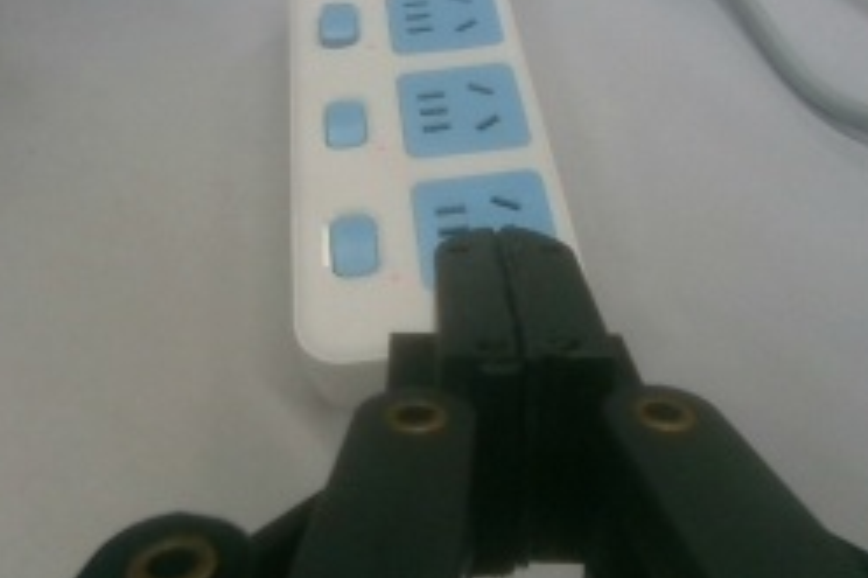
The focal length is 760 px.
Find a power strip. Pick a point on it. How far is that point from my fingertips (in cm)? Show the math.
Where the fingertips would meet: at (489, 282), depth ≈ 11.2 cm
Power strip: at (421, 159), depth ≈ 20.5 cm
Ahead = object depth − fingertip depth = 20.5 − 11.2 = 9.3 cm
Right of the fingertips ≈ -1.1 cm
Down from the fingertips ≈ -2.8 cm
Distance = √(ahead² + right² + down²) = √(9.3² + (-1.1)² + (-2.8)²) = 9.8 cm
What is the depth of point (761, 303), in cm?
21.0
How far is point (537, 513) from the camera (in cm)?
7.9
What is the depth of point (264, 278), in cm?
22.1
